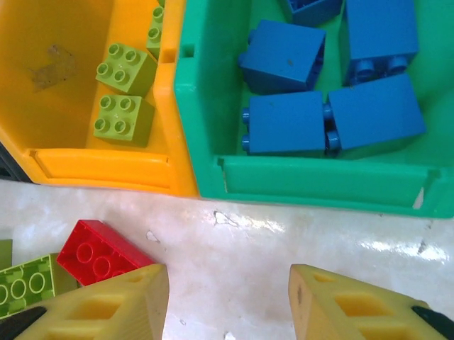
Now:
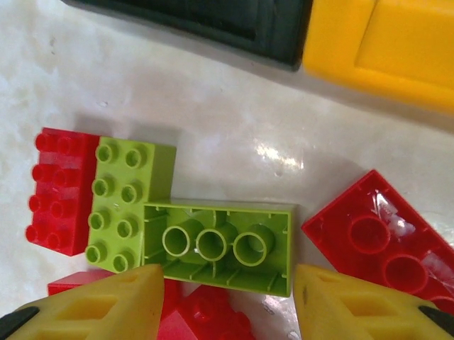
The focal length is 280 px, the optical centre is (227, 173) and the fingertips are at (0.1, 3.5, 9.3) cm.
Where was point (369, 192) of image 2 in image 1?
[85, 227]
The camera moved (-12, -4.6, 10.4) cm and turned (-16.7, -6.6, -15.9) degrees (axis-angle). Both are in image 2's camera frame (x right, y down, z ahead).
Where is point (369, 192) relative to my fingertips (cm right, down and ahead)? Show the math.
Match in image 1: (85, 227)
Lens distortion: small
With the camera's turn undone = (85, 227) rotated by (16.7, 6.6, 15.9) degrees = (125, 110)
Disparity in x = 125 - 369 = -244 px
Pixels from centre = 125 - 227 = -102 px
Depth = (focal length * move right - pixels from centre * move ahead) / disparity = (280 * (-12) - (-102) * 10.4) / (-244) = (-3360 - (-1060.8)) / (-244) = -2299.2 / (-244) = 9.4 cm
Right of the camera = (x - centre x) * depth / focal length = (369 - 227) * 9.4 / 280 = 4.8 cm
Down from the camera = (y - centre y) * depth / focal length = (192 - 173) * 9.4 / 280 = 0.6 cm
Offset = (right, down, depth) - fingertips = (4.8, 0.6, 9.4) - (0.1, 3.5, 9.3) = (4.7, -2.9, 0.1) cm
Between the fingers? no
